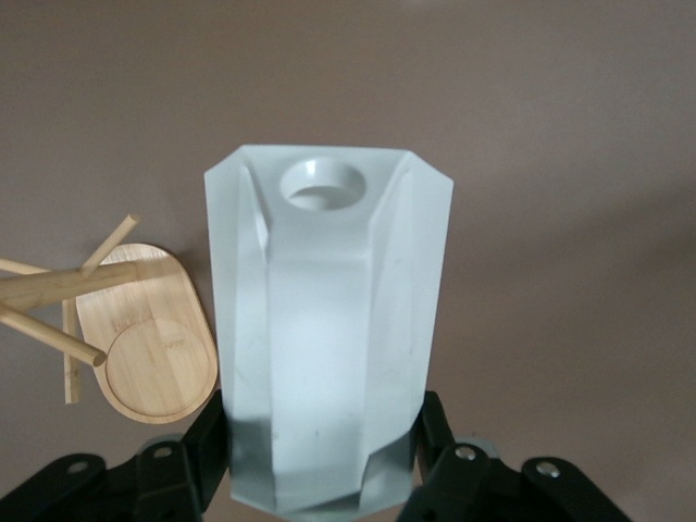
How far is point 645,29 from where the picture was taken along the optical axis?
0.593m

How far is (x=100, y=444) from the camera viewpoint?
1.664 ft

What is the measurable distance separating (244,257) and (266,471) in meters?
0.061

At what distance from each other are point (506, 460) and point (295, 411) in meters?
0.590

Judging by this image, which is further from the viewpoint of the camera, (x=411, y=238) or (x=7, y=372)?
(x=7, y=372)

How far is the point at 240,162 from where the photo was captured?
0.105 meters

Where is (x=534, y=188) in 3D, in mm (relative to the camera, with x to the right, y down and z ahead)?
(253, -106, 579)

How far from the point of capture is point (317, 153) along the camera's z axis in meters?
0.107

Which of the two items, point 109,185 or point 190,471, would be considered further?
point 109,185

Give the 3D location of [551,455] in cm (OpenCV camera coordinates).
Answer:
(29.1, 27.5, 60.6)

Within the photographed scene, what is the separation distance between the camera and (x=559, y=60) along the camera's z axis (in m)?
0.575

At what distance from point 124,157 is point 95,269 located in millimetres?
192

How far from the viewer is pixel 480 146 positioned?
1.849ft

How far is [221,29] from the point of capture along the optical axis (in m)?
0.503

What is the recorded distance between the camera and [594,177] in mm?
594

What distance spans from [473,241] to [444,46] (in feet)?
0.852

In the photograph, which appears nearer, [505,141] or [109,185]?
[109,185]
